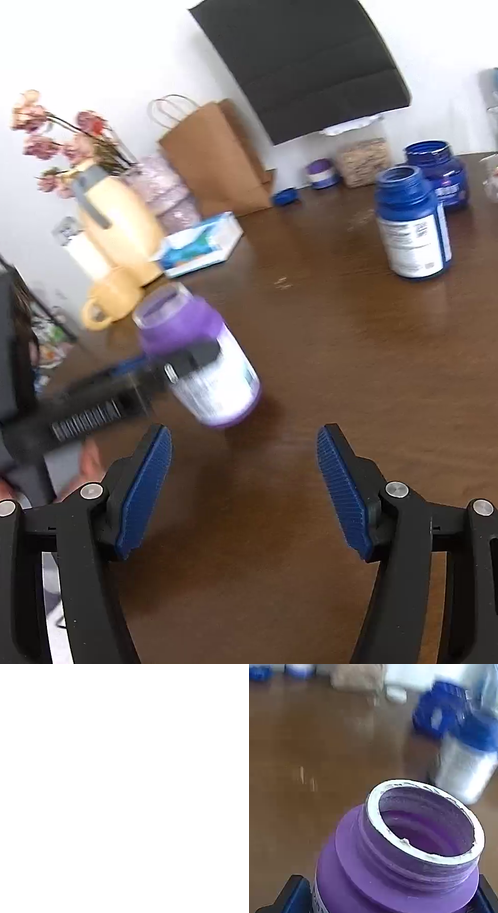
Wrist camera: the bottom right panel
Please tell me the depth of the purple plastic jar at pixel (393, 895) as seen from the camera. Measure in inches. about 3.1 in
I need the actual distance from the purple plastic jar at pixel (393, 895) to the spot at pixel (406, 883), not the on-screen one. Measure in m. about 0.006 m
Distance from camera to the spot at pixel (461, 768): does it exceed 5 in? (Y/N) Y
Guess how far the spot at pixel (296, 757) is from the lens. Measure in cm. about 30.4 cm
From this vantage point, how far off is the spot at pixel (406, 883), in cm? about 7.9 cm
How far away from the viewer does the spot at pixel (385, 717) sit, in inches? about 17.4 in
